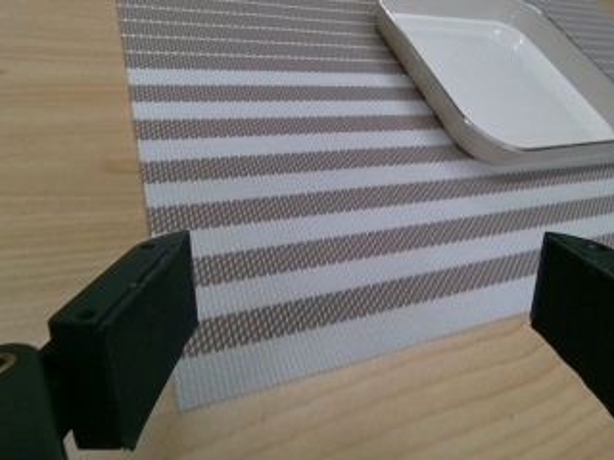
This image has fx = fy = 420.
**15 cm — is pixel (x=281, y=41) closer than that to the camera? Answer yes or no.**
no

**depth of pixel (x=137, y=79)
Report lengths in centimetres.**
18.9 cm

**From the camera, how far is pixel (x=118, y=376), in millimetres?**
66 mm

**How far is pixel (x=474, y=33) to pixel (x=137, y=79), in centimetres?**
23.8 cm

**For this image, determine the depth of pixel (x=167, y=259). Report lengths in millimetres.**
81 mm

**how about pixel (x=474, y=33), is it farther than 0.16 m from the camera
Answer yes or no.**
yes

